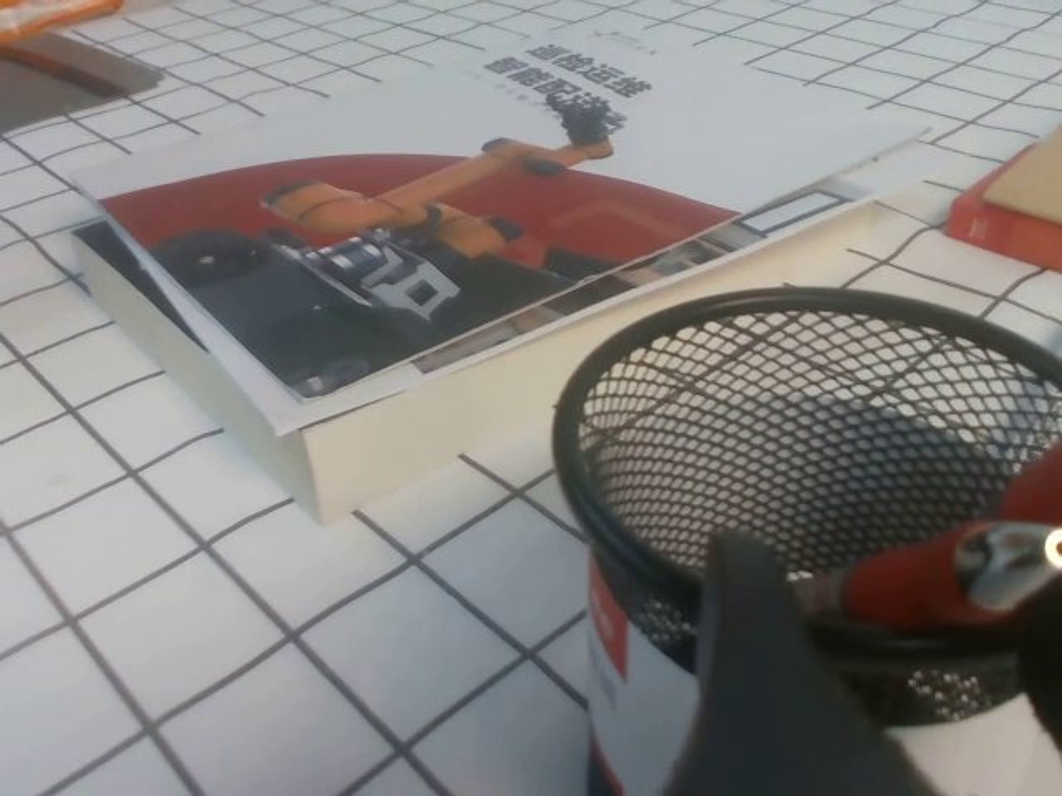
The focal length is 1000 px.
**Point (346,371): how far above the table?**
Approx. 36 mm.

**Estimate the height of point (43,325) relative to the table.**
Approx. 0 mm.

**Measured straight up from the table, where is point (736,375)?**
Approx. 82 mm.

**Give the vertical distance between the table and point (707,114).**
Approx. 40 mm.

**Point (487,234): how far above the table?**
Approx. 37 mm.

